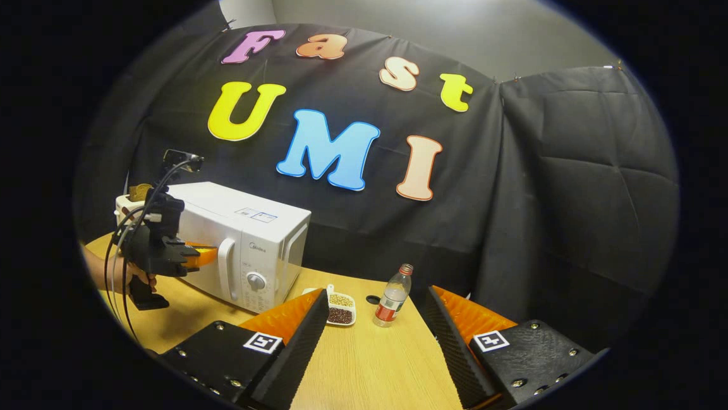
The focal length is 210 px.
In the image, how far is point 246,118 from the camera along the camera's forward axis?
2.133 ft

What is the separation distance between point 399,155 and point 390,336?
2.284ft

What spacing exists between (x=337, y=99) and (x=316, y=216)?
20.96 inches

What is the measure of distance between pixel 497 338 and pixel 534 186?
820 mm

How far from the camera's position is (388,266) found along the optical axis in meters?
0.787

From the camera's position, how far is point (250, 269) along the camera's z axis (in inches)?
12.69

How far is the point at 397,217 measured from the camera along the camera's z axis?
77.3 cm

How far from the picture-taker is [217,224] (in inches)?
12.03

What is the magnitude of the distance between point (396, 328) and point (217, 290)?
17.74 inches

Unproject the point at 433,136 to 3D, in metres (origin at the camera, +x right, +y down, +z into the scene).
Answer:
(0.293, -0.332, 0.768)

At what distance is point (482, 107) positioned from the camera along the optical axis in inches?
30.65

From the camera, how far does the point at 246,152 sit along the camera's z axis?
671mm

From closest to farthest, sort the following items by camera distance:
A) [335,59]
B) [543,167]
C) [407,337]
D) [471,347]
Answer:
[471,347]
[407,337]
[543,167]
[335,59]

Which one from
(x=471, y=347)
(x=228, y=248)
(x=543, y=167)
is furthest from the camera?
(x=543, y=167)

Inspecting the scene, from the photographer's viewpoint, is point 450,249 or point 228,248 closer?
point 228,248

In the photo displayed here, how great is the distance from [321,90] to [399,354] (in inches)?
39.80

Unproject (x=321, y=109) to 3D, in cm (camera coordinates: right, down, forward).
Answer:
(-17.0, -42.7, 69.7)

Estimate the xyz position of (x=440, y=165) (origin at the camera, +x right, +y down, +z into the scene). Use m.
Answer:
(0.320, -0.190, 0.781)

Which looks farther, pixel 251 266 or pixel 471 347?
pixel 251 266

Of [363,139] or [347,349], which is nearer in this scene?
[347,349]

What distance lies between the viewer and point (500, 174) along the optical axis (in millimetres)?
718

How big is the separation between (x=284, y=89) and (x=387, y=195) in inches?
26.23

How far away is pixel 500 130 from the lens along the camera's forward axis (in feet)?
2.494
